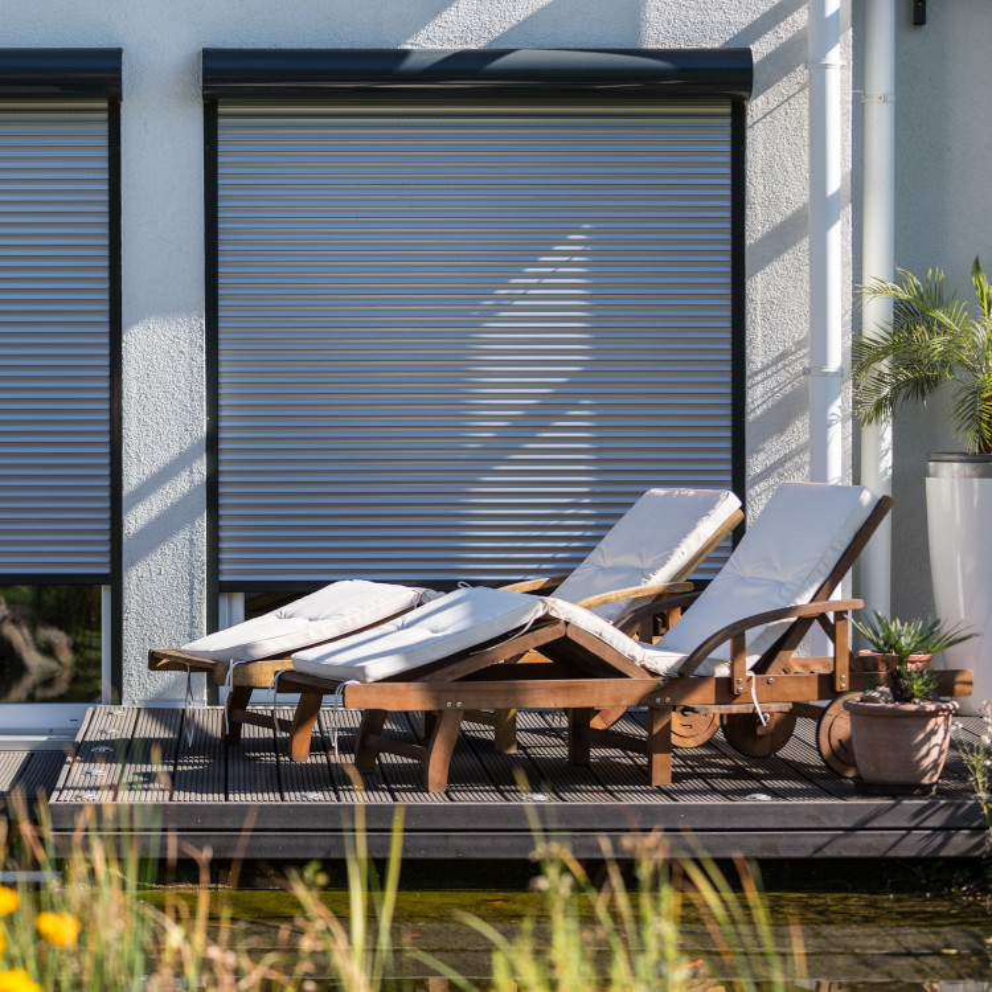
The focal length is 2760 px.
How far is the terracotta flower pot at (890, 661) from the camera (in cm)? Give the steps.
Edges: (857, 661), (932, 666)
Real size ≈ 26.9 cm
Apparent size = √((932 - 857)² + (666 - 661)²) = 75 px
Distance from the camera = focal length × real size / apparent size = 2760 × 26.9 / 75 = 989.9 cm
